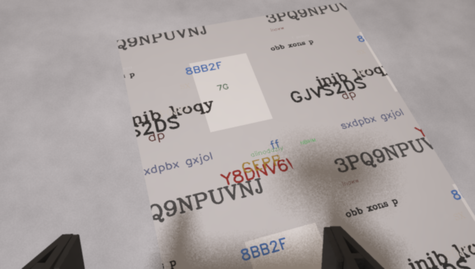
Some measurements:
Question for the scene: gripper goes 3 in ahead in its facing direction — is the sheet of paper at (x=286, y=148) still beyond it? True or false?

True

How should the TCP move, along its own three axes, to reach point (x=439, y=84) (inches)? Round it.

7 in right, 0 in up, 8 in forward

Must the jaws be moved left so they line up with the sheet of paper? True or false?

False

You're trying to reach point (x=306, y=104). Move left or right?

Right

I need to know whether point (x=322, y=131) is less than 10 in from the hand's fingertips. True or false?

True

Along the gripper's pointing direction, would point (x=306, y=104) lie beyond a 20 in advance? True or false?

False

